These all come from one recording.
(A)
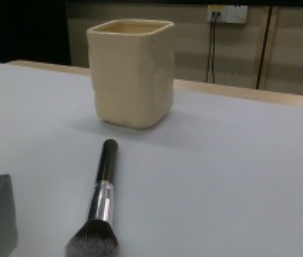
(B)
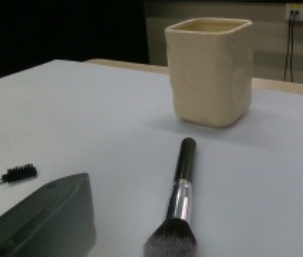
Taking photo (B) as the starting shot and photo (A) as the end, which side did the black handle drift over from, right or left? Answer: right
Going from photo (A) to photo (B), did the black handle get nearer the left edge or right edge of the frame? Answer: right edge
